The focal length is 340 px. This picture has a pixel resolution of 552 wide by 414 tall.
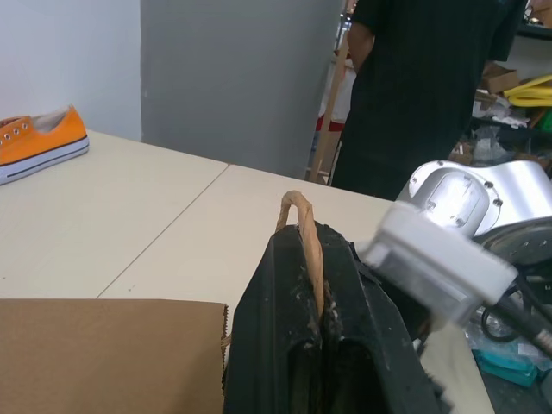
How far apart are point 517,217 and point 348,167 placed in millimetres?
764

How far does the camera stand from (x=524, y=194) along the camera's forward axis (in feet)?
0.66

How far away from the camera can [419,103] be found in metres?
0.87

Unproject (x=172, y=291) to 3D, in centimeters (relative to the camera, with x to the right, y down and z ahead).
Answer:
(-10.9, 8.8, 36.0)

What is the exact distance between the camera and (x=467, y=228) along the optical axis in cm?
18.2

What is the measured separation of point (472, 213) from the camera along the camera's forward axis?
0.602 feet

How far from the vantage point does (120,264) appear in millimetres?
385

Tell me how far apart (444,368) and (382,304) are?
0.32 meters

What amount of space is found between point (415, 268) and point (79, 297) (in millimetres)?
325

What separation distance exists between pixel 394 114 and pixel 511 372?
97.7cm

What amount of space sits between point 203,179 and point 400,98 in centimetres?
57.2

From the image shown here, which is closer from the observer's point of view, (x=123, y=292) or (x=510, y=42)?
(x=123, y=292)

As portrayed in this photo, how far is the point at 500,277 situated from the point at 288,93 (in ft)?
2.90

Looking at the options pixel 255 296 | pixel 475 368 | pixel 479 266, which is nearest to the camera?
pixel 255 296

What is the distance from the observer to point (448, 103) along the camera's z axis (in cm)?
87.8

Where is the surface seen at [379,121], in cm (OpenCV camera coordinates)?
(27.2, -22.8, 88.9)

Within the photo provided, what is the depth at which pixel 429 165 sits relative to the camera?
8.29 inches

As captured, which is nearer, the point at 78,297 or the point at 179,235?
the point at 78,297

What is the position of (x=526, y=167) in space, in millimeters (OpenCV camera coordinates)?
(155, -25, 208)

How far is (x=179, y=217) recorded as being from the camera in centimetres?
48.4

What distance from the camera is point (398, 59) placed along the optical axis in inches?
33.48

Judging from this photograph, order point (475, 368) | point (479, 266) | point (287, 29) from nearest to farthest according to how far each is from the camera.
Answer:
point (479, 266)
point (475, 368)
point (287, 29)

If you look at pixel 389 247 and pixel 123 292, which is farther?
pixel 123 292
